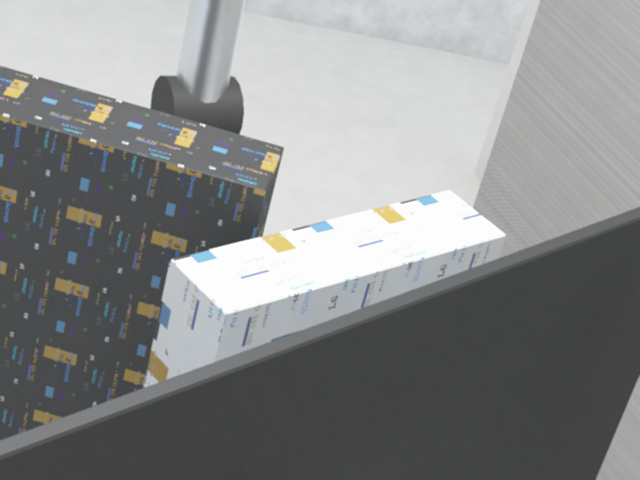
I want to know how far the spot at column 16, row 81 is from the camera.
Approx. 935 mm
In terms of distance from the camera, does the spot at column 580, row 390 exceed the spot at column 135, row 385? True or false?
False
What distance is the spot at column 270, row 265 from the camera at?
Approx. 873 mm
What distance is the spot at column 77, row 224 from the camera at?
Approx. 930 mm
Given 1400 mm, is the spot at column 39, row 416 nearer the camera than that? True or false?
True
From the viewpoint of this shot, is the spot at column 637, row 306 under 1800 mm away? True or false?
True
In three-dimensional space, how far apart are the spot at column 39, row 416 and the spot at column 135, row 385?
Approx. 72 mm
